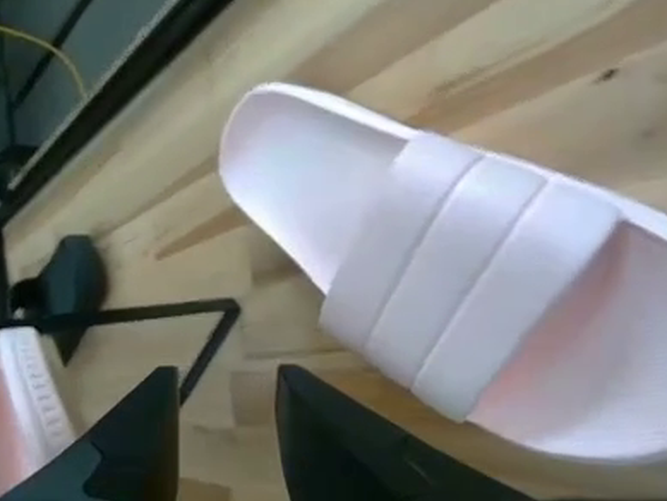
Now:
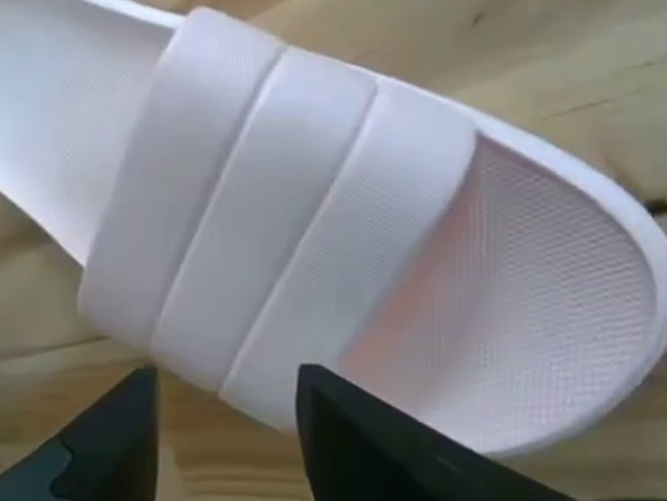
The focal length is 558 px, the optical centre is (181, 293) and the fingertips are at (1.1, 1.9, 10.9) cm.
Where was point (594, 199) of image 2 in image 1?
out of view
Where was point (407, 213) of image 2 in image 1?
[551, 273]
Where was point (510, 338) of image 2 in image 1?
[644, 374]
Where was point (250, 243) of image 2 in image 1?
[439, 286]
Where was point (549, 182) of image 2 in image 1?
out of view
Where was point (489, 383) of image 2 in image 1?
[625, 407]
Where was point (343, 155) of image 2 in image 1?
[508, 231]
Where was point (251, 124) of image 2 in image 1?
[447, 207]
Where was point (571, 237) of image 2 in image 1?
out of view
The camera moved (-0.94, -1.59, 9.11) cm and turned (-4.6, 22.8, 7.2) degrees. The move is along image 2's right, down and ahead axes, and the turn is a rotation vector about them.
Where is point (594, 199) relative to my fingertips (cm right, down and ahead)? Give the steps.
In image 1: out of view, so can't triangulate
Depth by eye: about 11.9 cm
Right of the camera = (x - centre x) * depth / focal length = (594 - 181) * 11.9 / 558 = 8.8 cm
Down from the camera = (y - centre y) * depth / focal length = (199 - 293) * 11.9 / 558 = -2.0 cm
From the fingertips = (right, down, depth) - fingertips = (8.8, -2.0, 11.9) - (1.1, 1.9, 10.9) = (7.7, -3.9, 1.0) cm
Between the fingers? no
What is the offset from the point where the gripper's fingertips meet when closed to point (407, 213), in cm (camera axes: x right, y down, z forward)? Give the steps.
In image 1: (551, 273)
Lens distortion: small
Without the rotation = (551, 273) rotated by (4.6, -22.8, -7.2) degrees = (282, 207)
Parallax in x = 282 - 407 = -125 px
Pixels from centre = 282 - 181 = 101 px
Depth = (focal length * move right - pixels from centre * move ahead) / parallax = (558 * (-0.94) - 101 * 9.11) / (-125) = (-524.52 - 920.11) / (-125) = -1444.63 / (-125) = 11.6 cm
Right of the camera = (x - centre x) * depth / focal length = (407 - 181) * 11.6 / 558 = 4.7 cm
Down from the camera = (y - centre y) * depth / focal length = (213 - 293) * 11.6 / 558 = -1.7 cm
From the fingertips = (right, down, depth) - fingertips = (4.7, -1.7, 11.6) - (1.1, 1.9, 10.9) = (3.6, -3.6, 0.7) cm
Between the fingers? no
